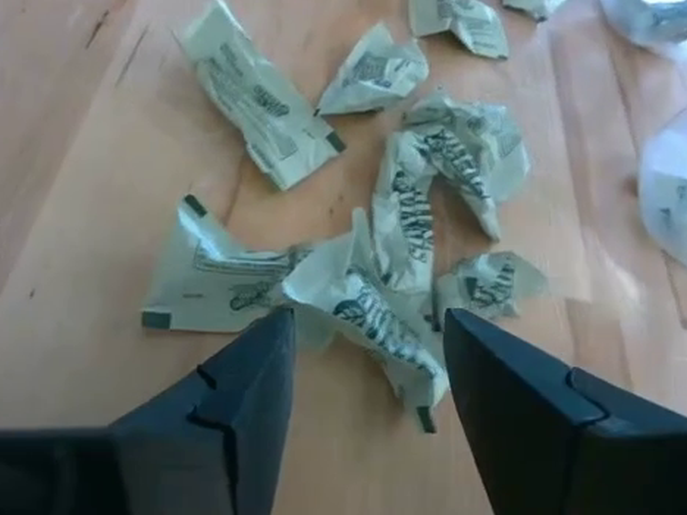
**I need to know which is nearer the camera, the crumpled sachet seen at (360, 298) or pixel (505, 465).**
Pixel (505, 465).

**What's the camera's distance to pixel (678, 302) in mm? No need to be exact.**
190 millimeters or so.

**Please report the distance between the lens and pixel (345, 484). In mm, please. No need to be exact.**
The depth is 115 millimeters.

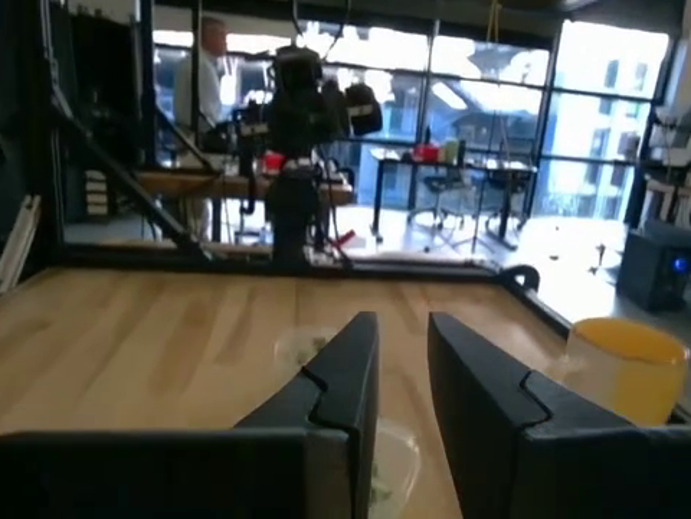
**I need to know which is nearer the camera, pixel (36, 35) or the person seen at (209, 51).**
Pixel (36, 35).

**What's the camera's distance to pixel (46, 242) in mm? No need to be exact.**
712 millimeters or so.

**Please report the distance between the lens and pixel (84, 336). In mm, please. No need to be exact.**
The depth is 528 millimeters.

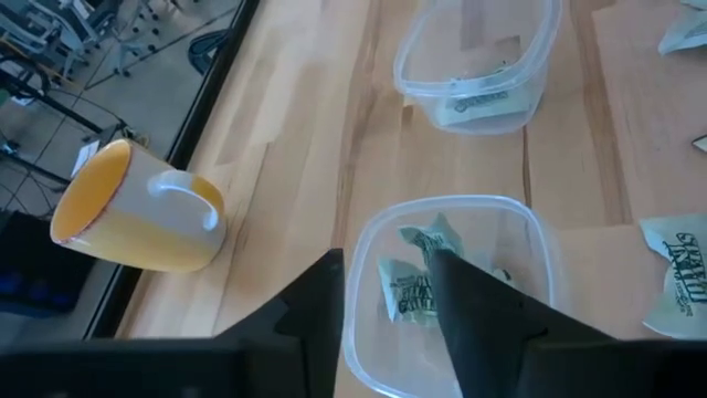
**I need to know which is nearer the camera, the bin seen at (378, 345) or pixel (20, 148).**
The bin seen at (378, 345).

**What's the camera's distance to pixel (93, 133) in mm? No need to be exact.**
3156 millimeters or so.

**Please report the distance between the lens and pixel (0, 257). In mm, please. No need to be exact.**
The depth is 1889 millimeters.

